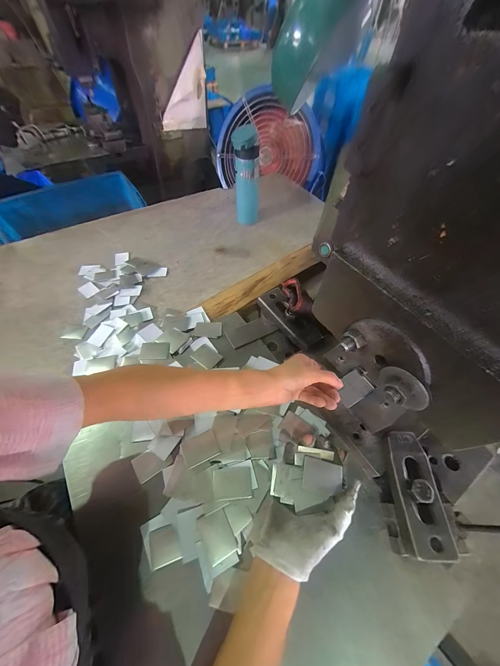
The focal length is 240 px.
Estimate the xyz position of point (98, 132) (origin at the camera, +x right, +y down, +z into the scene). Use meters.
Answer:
(-0.594, -0.783, 0.958)

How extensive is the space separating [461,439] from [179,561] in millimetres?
317

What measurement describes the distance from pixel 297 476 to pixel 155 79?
1402 millimetres

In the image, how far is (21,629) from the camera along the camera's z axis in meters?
0.16

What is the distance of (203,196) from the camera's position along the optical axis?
33.62 inches

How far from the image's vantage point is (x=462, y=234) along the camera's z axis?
13.1cm

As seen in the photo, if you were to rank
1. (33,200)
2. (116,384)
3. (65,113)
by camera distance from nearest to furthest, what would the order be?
(116,384) → (33,200) → (65,113)

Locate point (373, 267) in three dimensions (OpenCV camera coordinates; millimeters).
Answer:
(91, -48, 182)

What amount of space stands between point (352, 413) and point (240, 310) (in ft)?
0.94

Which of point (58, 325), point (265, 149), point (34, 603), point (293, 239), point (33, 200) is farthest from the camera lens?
point (265, 149)

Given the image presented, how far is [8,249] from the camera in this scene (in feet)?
2.19

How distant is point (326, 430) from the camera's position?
0.37 metres

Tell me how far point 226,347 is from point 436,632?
1.386ft

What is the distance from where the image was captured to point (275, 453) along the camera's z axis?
34.5 centimetres

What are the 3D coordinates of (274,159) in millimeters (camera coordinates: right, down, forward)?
(106, -770, 1084)

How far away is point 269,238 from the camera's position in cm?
71.4

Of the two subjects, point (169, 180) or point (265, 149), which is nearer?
point (265, 149)

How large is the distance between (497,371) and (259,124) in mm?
1273

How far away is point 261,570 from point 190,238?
0.73m

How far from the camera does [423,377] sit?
0.18 meters

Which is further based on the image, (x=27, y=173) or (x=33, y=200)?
(x=27, y=173)

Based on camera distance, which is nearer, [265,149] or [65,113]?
[265,149]

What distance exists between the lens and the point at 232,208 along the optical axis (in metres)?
0.81
